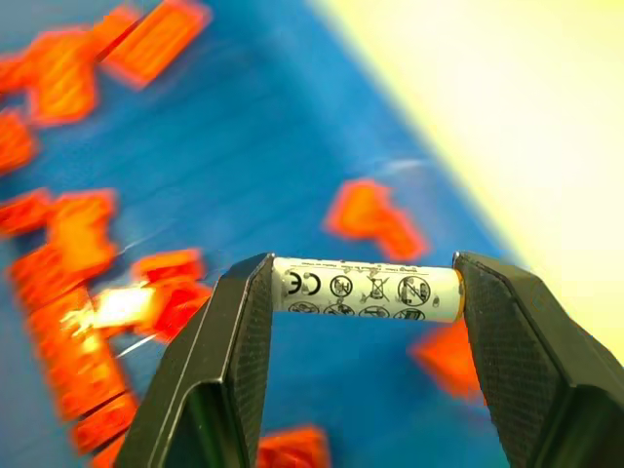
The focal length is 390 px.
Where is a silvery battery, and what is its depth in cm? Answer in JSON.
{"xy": [366, 290], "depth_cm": 9.5}
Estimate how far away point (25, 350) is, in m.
0.185
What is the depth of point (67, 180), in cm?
21.7
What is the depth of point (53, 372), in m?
0.181
